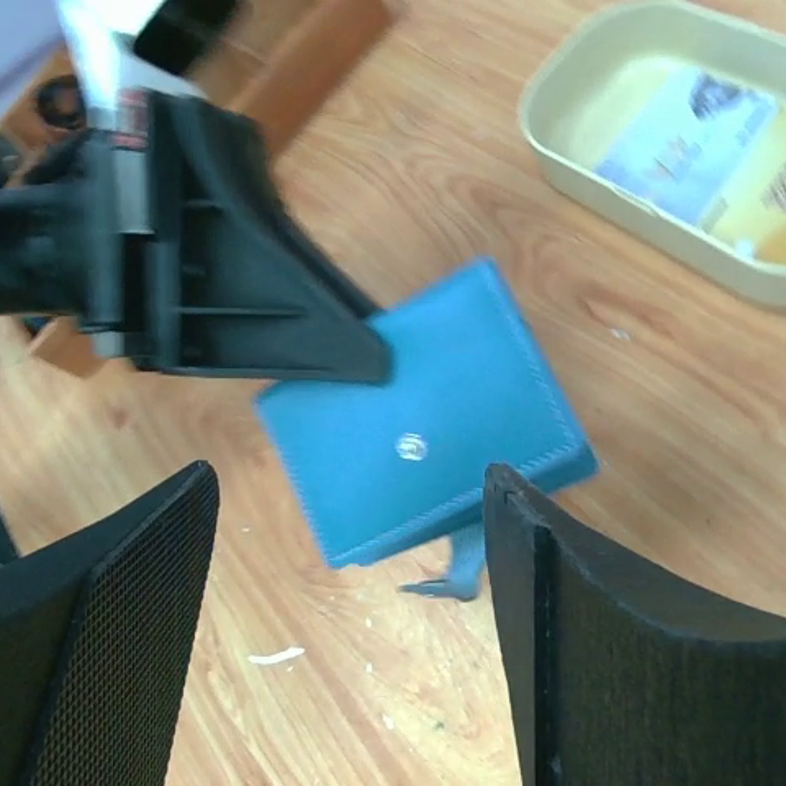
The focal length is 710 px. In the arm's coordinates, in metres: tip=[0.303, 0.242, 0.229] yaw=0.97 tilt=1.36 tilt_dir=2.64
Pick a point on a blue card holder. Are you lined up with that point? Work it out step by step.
Blue card holder: at (392, 446)
Where the gripper would land if lowered vertically: (544, 622)
Error right in the picture ≈ -0.024 m
Error up in the picture ≈ 0.043 m
Picture right, in the arm's axes = (cos(yaw), sin(yaw)) = (cos(0.97), sin(0.97)) = (0.565, 0.825)
Picture up, in the arm's axes = (-sin(yaw), cos(yaw)) = (-0.825, 0.565)
Move = error right × picture right + error up × picture up = -0.024 × (0.565, 0.825) + 0.043 × (-0.825, 0.565) = (-0.049, 0.004) m
New position = tip + move = (0.303, 0.242) + (-0.049, 0.004) = (0.254, 0.246) m
Length of the move = √((-0.049)² + 0.004²) = 0.049 m
Lined up (within 0.02 m)? 0.049 ≥ 0.02, so no
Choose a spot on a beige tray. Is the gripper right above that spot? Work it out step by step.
Beige tray: at (642, 40)
Where the gripper would land if lowered vertically: (544, 622)
Error right in the picture ≈ 0.093 m
Error up in the picture ≈ 0.300 m
Picture right, in the arm's axes = (cos(yaw), sin(yaw)) = (cos(0.97), sin(0.97)) = (0.565, 0.825)
Picture up, in the arm's axes = (-sin(yaw), cos(yaw)) = (-0.825, 0.565)
Move = error right × picture right + error up × picture up = 0.093 × (0.565, 0.825) + 0.300 × (-0.825, 0.565) = (-0.195, 0.246) m
New position = tip + move = (0.303, 0.242) + (-0.195, 0.246) = (0.108, 0.488) m
Length of the move = √((-0.195)² + 0.246²) = 0.314 m
Lined up (within 0.02 m)? 0.314 ≥ 0.02, so no
